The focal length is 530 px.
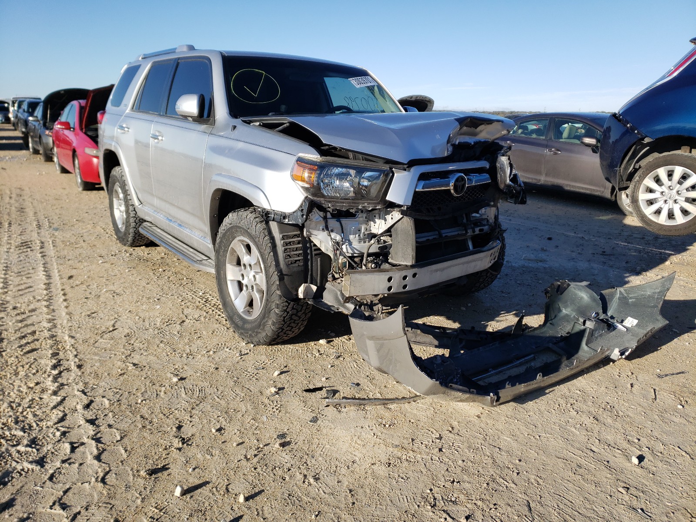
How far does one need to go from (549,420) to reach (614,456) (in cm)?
38

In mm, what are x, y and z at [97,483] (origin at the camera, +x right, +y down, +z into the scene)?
(-1128, 1004, 2406)

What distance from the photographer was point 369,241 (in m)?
3.25

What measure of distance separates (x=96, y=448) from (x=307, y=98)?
123 inches

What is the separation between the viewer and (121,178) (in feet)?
19.4

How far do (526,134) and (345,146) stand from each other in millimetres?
7554

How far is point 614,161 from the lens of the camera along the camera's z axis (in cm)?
718

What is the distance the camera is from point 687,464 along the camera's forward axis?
8.59 feet

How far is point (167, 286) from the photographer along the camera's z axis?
5.09 meters

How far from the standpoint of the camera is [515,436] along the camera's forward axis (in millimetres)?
2838

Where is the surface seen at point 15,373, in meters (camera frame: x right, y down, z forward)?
(-2.09, 0.71, 3.35)

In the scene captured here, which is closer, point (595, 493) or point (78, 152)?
point (595, 493)

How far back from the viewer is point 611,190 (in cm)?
820

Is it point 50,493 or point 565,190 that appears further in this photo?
point 565,190

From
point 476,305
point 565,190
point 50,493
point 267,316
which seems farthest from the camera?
point 565,190

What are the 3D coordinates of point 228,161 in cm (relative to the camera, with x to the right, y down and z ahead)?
(-83, -69, 373)

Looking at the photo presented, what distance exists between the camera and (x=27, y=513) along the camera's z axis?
2229mm

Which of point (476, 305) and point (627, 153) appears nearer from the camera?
point (476, 305)

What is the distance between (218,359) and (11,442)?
50.3 inches

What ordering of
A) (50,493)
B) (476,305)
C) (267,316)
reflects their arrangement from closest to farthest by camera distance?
(50,493)
(267,316)
(476,305)

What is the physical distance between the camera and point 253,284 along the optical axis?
370 cm

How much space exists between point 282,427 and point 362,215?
1.31 meters

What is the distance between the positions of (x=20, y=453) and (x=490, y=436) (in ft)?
7.75
